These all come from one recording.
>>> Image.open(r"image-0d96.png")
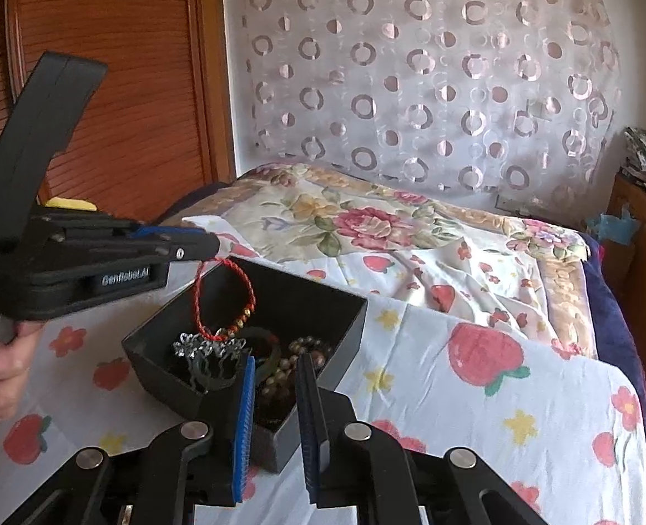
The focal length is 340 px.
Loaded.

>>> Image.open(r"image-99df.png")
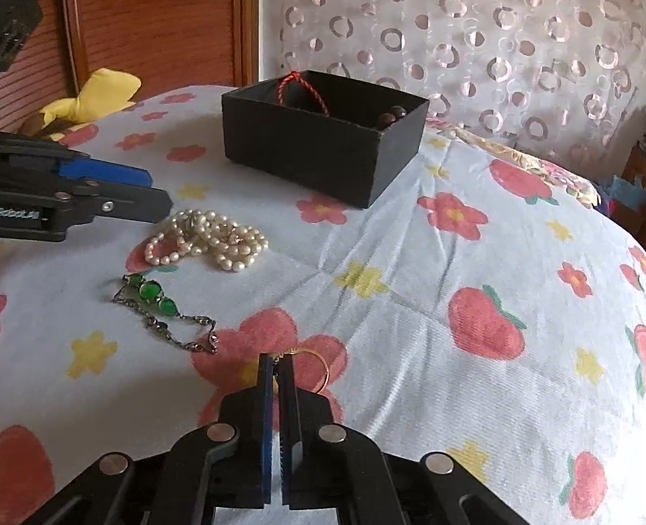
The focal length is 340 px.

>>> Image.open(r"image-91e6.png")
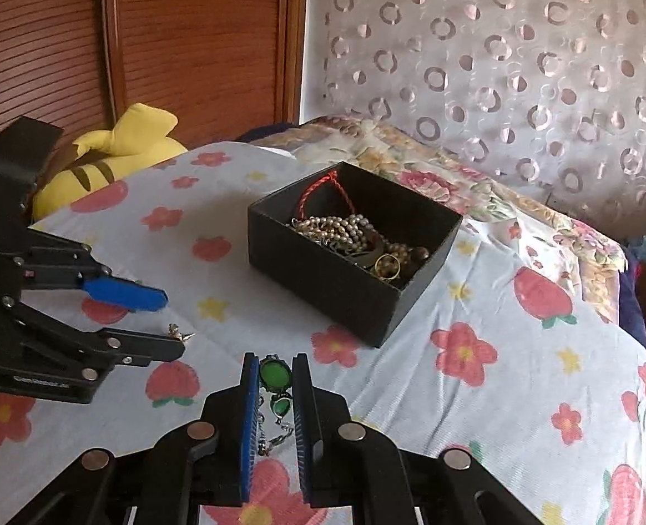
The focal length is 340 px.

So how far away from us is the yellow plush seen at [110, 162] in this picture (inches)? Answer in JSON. {"value_in": 23.7}
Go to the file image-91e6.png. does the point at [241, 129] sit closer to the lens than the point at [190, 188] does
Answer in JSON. {"value": false}
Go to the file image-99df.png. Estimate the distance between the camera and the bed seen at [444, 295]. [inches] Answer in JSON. {"value_in": 7.0}
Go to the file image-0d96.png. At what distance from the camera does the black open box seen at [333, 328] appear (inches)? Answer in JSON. {"value_in": 10.2}
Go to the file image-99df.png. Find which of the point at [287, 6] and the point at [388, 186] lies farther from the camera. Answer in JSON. {"value": "point at [287, 6]"}
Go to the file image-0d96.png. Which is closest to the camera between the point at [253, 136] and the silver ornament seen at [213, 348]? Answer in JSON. {"value": "silver ornament seen at [213, 348]"}
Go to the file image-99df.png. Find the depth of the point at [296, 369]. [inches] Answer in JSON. {"value_in": 5.4}
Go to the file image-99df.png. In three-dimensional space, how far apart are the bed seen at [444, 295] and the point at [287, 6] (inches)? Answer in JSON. {"value_in": 90.9}
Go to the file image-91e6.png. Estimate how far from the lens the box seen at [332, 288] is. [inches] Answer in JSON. {"value_in": 8.9}
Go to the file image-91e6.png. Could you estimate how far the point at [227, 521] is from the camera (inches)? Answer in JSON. {"value_in": 5.1}
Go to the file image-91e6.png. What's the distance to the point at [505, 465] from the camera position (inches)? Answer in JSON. {"value_in": 6.5}
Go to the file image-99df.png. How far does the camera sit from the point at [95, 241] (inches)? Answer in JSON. {"value_in": 7.1}
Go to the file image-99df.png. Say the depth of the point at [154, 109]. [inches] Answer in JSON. {"value_in": 14.8}
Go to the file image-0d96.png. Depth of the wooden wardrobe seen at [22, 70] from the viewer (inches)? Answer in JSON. {"value_in": 18.5}
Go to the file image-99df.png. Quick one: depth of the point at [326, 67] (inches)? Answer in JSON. {"value_in": 76.8}
